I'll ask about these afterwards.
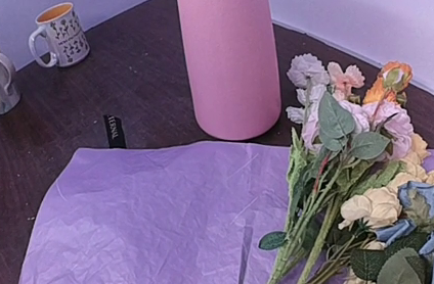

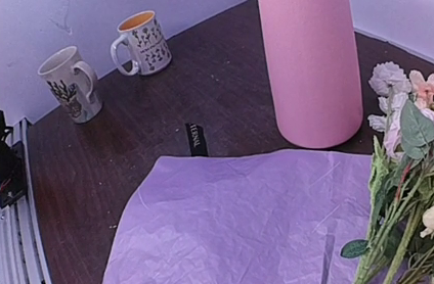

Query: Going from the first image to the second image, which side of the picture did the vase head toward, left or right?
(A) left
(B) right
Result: (B)
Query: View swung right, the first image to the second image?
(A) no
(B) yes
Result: (A)
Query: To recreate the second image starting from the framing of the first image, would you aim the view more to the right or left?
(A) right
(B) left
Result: (B)
